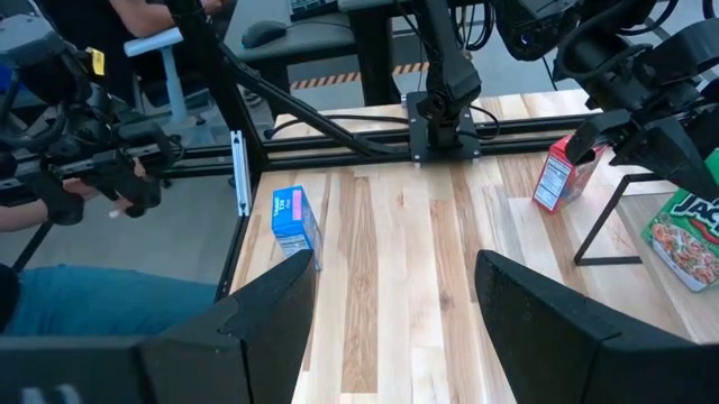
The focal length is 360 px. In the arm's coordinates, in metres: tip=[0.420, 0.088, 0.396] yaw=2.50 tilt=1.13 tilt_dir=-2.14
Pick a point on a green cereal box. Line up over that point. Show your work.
Green cereal box: at (680, 233)
Spot straight below the gripper: below the picture
Gap right in the picture ≈ 0.261 m
Gap up in the picture ≈ 0.157 m
Picture right, in the arm's axes = (cos(yaw), sin(yaw)) = (cos(2.50), sin(2.50)) = (-0.801, 0.598)
Picture up, in the arm's axes = (-sin(yaw), cos(yaw)) = (-0.598, -0.801)
Move = gap right * picture right + gap up * picture up = 0.261 * (-0.801, 0.598) + 0.157 * (-0.598, -0.801) = (-0.303, 0.030) m
New position = tip + move = (0.420, 0.088) + (-0.303, 0.030) = (0.117, 0.118) m
Distance to move = sqrt((-0.303)^2 + 0.030^2) = 0.304 m
Lined up before moving (within 0.02 m)? 0.304 >= 0.02, so no
